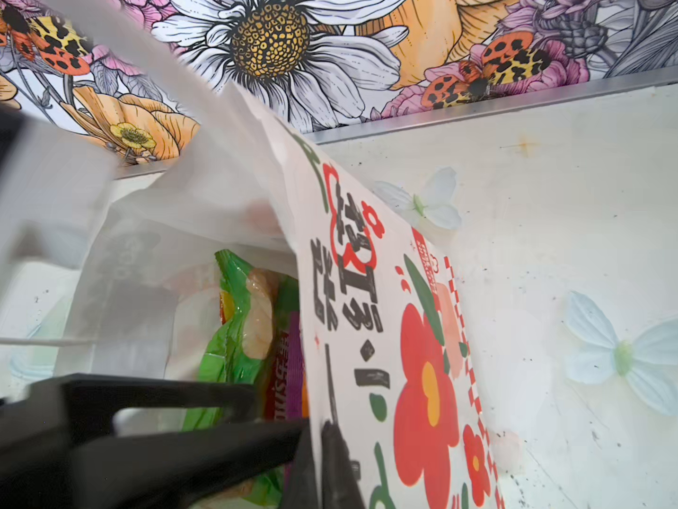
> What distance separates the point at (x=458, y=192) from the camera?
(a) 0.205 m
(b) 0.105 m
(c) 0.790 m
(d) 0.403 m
(d) 0.403 m
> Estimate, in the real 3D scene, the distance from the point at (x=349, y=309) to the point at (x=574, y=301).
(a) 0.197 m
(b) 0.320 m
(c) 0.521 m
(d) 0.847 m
(b) 0.320 m
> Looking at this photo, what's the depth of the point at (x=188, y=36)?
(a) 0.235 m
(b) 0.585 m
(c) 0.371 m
(c) 0.371 m
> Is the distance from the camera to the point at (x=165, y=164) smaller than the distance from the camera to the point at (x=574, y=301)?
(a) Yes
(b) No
(b) No
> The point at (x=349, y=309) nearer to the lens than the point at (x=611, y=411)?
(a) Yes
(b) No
(a) Yes
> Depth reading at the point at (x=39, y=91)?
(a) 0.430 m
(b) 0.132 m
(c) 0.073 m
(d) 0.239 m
(a) 0.430 m
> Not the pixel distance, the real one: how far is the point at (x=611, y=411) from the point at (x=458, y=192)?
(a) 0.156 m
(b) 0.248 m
(b) 0.248 m
